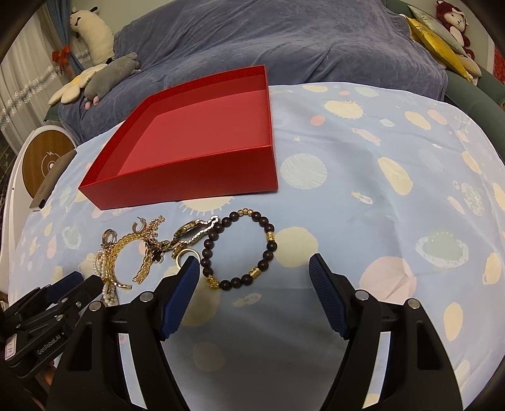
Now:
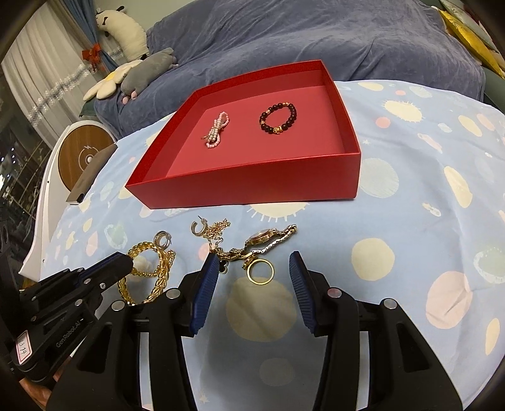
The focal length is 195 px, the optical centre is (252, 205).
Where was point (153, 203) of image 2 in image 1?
[103, 204]
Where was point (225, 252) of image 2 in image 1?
[159, 244]
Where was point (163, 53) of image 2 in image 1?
[127, 58]
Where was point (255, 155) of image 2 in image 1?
[192, 157]
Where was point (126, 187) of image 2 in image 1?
[80, 188]
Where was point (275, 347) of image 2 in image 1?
[203, 331]
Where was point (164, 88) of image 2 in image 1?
[125, 94]
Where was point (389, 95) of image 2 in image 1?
[332, 95]
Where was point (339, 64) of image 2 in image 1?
[294, 70]
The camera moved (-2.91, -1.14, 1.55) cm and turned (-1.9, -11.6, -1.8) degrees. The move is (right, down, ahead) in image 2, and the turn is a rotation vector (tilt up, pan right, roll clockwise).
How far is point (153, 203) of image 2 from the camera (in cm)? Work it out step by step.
Same point in image 1: (103, 204)
Lens distortion: too large to triangulate
Depth by eye ≈ 21.3 cm
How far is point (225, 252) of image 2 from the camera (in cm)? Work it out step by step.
Same point in image 1: (159, 244)
Lens distortion: too large to triangulate
Depth by eye ≈ 16.2 cm
